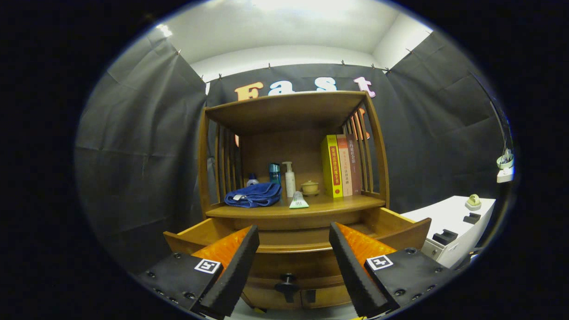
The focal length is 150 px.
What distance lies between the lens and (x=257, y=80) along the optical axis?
4.732 feet

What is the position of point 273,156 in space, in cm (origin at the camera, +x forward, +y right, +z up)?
(75.4, -5.7, 1.8)

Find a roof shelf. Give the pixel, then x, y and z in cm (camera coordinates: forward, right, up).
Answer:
[289,111], at (53.9, 1.6, 20.9)

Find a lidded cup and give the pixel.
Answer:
(310, 187)

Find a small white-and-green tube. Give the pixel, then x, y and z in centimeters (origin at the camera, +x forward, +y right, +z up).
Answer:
(298,200), at (45.6, 4.3, -14.6)

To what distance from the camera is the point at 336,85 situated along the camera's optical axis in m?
1.28

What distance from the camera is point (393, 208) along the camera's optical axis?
90.3 centimetres

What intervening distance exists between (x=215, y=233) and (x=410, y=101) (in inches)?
70.86

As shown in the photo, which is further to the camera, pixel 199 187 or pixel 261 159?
pixel 261 159

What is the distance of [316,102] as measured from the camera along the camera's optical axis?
1.569 feet

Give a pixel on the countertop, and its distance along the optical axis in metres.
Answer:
[344,204], 0.399 metres

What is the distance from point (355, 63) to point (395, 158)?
1475 mm

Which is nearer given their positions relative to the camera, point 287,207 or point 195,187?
point 287,207

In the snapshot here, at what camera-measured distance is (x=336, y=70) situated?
1.34m

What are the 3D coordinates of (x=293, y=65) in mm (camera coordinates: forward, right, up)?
(1452, 79, 1271)

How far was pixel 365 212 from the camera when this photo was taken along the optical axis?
0.40 metres

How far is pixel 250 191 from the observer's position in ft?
1.65

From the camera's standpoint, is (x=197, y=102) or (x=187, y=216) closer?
(x=187, y=216)

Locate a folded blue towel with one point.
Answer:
(253,195)

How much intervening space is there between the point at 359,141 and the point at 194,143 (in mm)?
1159

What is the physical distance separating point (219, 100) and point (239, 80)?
0.36 meters

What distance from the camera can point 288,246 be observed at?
336mm

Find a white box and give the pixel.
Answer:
(448, 226)
